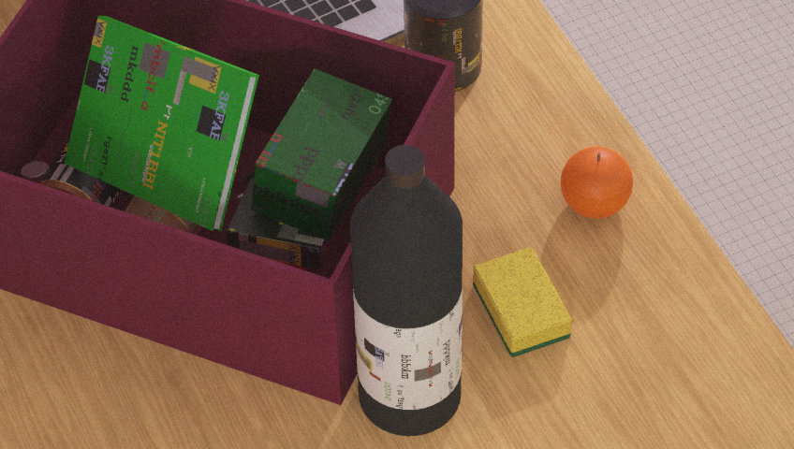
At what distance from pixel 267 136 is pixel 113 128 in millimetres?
198

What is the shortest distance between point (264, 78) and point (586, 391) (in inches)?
16.35

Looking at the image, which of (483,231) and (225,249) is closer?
(225,249)

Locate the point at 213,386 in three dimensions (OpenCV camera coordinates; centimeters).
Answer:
(-15.8, 14.0, 199.3)

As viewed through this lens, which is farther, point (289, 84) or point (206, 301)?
point (289, 84)

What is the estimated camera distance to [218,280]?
1907 mm

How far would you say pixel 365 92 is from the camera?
200.7 centimetres

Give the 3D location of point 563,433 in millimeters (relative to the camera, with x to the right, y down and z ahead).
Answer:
(141, 177, 1957)

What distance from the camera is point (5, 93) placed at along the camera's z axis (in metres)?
2.052

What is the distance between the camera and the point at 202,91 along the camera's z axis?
6.369 feet

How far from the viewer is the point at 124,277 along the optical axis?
6.440ft

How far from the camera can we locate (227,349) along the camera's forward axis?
6.509 ft

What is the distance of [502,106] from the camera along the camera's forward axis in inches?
86.15

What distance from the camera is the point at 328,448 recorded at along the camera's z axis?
1.952 metres

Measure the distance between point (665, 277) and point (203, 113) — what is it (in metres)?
0.441

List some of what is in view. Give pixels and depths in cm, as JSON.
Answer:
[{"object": "sponge", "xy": [521, 301], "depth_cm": 200.9}, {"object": "bottle", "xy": [407, 298], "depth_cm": 180.6}]

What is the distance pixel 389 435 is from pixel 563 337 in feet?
0.588

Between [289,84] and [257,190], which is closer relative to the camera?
[257,190]
